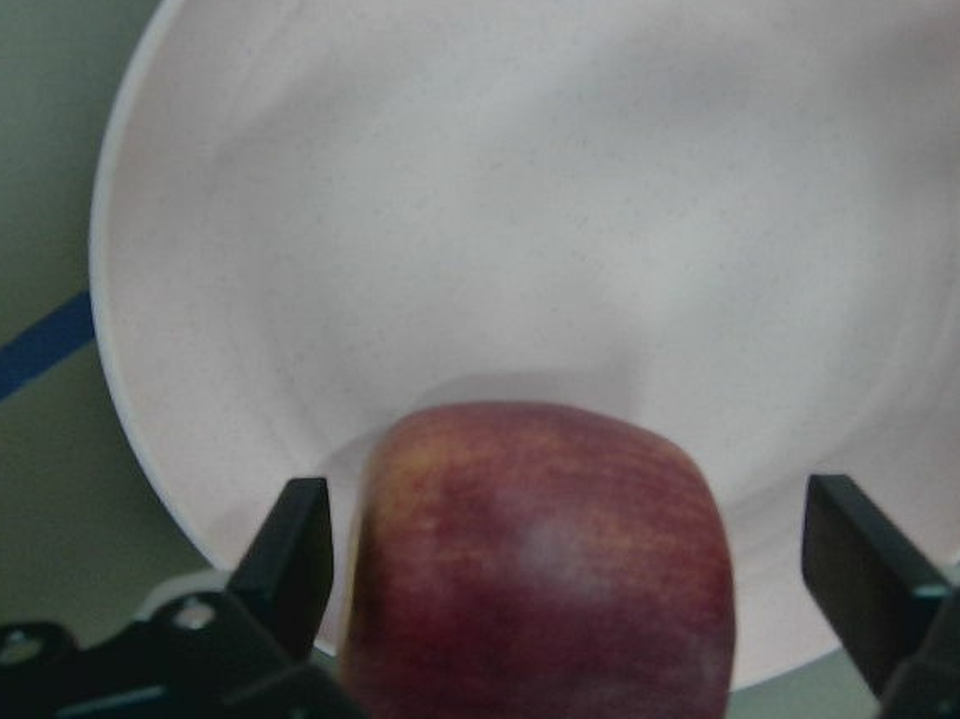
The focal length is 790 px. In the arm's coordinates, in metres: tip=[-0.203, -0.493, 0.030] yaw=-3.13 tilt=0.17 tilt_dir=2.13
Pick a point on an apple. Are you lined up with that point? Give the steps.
Apple: pixel (544, 571)
Where the gripper would land: (563, 502)
Offset right in the picture ≈ -0.009 m
Offset up in the picture ≈ 0.016 m, ignoring height (the point only appears below the landing spot because of the viewpoint)
Picture right, in the arm's axes = (cos(yaw), sin(yaw)) = (cos(-3.13), sin(-3.13)) = (-1.000, -0.012)
Picture up, in the arm's axes = (-sin(yaw), cos(yaw)) = (0.012, -1.000)
Move = offset right × picture right + offset up × picture up = -0.009 × (-1.000, -0.012) + 0.016 × (0.012, -1.000) = (0.009, -0.016) m
Goal = tip + move = (-0.203, -0.493) + (0.009, -0.016) = (-0.194, -0.509) m
Distance to move = √(0.009² + (-0.016)²) = 0.018 m
Lined up (within 0.02 m)? 0.018 < 0.02, so yes
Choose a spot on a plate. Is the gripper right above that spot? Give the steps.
Plate: pixel (682, 172)
Where the gripper would land: (563, 502)
Offset right in the picture ≈ 0.028 m
Offset up in the picture ≈ 0.062 m
Picture right, in the arm's axes = (cos(yaw), sin(yaw)) = (cos(-3.13), sin(-3.13)) = (-1.000, -0.012)
Picture up, in the arm's axes = (-sin(yaw), cos(yaw)) = (0.012, -1.000)
Move = offset right × picture right + offset up × picture up = 0.028 × (-1.000, -0.012) + 0.062 × (0.012, -1.000) = (-0.027, -0.062) m
Goal = tip + move = (-0.203, -0.493) + (-0.027, -0.062) = (-0.230, -0.555) m
Distance to move = √((-0.027)² + (-0.062)²) = 0.068 m
Lined up (within 0.02 m)? 0.068 ≥ 0.02, so no
